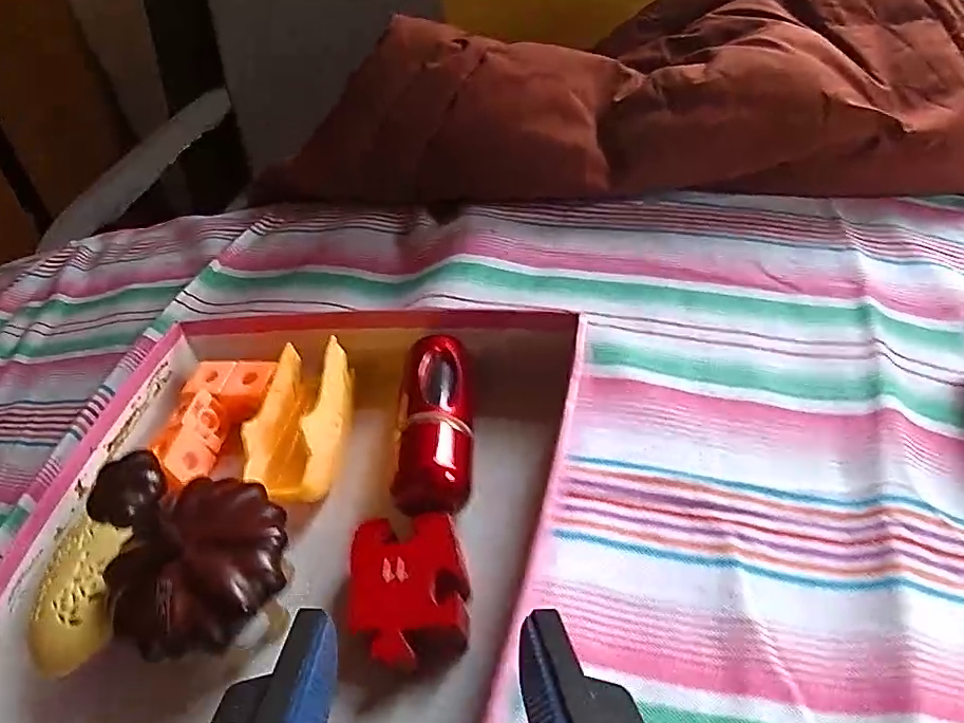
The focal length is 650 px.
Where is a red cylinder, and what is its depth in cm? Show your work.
Position in the image: (437, 409)
Edges: (398, 422), (472, 429)
Apparent size = √((472 - 398)² + (429 - 422)²) = 74 px
True size ≈ 2.3 cm
Depth = focal length × true size / apparent size = 650 × 2.3 / 74 = 20.2 cm
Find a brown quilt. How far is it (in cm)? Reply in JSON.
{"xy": [824, 61], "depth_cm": 26.9}
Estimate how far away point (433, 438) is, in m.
0.200
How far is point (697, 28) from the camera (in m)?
0.358
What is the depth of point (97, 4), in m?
1.047
